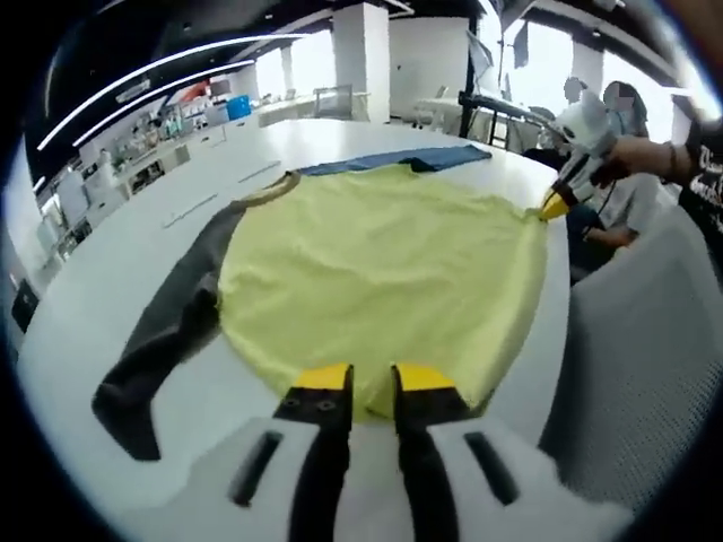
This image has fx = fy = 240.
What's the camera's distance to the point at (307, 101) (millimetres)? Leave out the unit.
2487
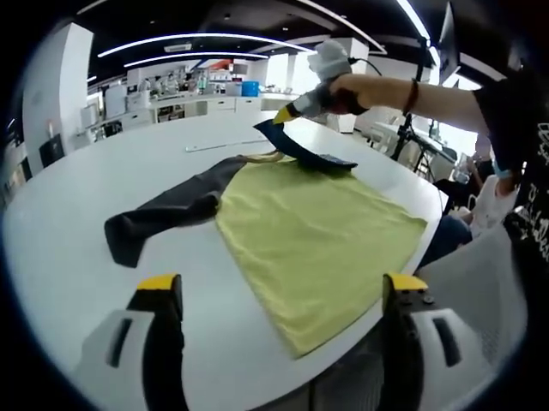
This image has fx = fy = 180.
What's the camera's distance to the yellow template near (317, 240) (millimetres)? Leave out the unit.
265
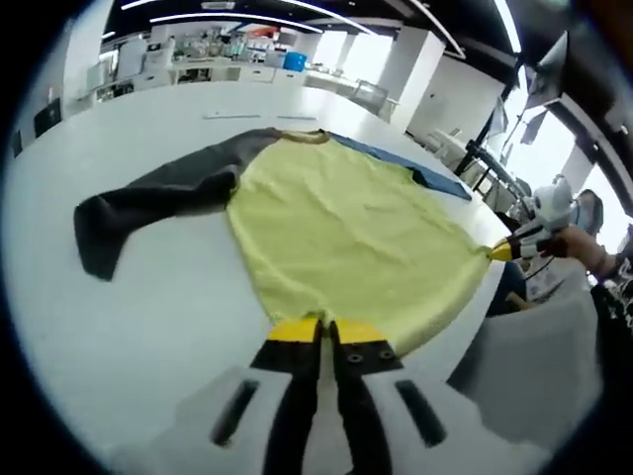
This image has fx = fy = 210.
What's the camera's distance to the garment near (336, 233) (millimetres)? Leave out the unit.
228
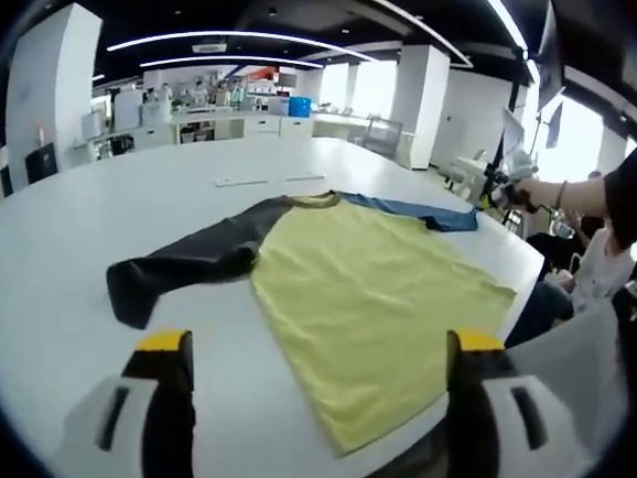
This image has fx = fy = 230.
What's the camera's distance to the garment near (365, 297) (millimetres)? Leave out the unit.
279
